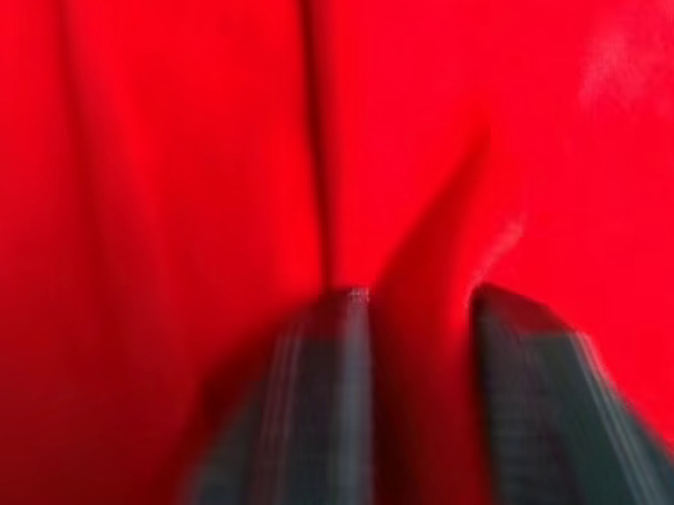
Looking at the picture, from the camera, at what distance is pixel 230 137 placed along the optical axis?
101 mm

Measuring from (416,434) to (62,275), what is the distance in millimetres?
50

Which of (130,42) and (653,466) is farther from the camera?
(130,42)

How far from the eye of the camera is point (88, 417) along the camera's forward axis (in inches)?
3.45

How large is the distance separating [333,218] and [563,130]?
3.9 cm

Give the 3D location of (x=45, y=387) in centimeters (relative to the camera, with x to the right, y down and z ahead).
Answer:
(-3.6, 1.7, 8.9)

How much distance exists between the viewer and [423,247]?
0.312 ft

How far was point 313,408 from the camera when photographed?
2.68 inches

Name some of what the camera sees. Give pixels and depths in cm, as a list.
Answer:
- red t-shirt [70,166]: 10.0 cm

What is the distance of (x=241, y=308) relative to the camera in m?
0.094

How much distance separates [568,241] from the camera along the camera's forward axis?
100 mm

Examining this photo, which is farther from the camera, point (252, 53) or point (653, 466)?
point (252, 53)

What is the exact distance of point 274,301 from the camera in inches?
3.70

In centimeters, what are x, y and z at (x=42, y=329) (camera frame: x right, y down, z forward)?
(-3.8, 1.0, 9.2)

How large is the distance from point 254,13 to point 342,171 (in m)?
0.030

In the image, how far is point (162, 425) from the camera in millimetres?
87
